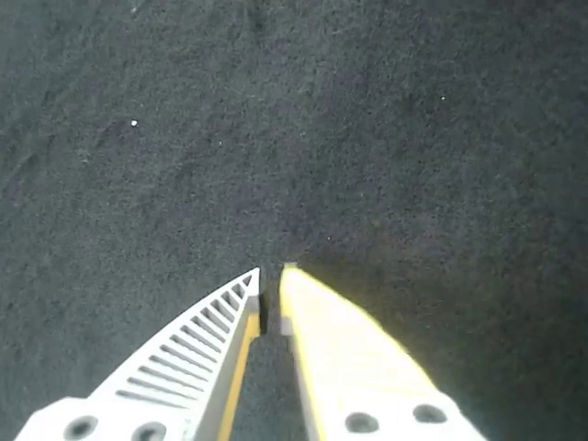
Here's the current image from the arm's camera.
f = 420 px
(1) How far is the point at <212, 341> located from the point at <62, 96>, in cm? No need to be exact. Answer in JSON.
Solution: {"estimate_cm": 13}
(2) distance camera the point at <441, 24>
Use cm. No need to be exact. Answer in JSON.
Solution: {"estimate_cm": 14}
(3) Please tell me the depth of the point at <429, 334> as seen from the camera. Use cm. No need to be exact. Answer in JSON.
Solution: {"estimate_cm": 13}
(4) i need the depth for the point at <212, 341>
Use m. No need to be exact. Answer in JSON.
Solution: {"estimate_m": 0.10}
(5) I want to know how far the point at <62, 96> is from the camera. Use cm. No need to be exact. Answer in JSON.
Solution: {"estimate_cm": 18}
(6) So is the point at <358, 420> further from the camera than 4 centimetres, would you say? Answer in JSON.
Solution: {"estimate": true}
